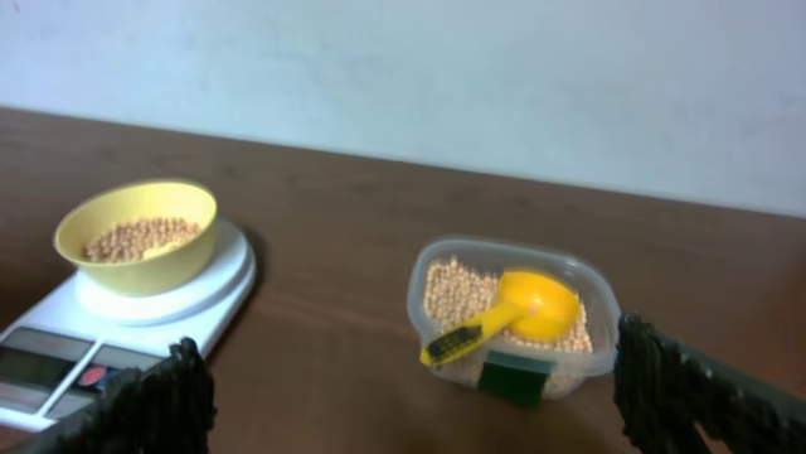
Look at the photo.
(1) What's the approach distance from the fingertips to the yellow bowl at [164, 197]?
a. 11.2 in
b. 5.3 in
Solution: a
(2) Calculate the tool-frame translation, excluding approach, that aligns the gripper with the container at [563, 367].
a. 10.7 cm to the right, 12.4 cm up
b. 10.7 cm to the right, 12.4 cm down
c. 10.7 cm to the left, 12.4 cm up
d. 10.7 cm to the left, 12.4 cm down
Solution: b
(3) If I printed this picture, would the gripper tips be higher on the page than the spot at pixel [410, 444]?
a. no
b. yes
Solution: b
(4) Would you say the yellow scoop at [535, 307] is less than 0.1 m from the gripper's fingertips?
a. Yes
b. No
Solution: b
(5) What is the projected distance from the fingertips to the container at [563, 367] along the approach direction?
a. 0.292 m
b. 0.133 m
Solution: b
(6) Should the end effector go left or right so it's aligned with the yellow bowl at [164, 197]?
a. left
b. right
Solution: a
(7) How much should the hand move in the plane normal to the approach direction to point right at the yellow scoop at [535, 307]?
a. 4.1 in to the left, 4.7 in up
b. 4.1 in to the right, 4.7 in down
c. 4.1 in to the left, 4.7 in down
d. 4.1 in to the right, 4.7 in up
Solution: b
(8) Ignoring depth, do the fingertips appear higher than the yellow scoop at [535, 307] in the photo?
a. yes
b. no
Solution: b
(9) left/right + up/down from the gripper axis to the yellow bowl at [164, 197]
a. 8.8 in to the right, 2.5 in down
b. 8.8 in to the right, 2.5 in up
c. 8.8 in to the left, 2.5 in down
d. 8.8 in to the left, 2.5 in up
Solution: c
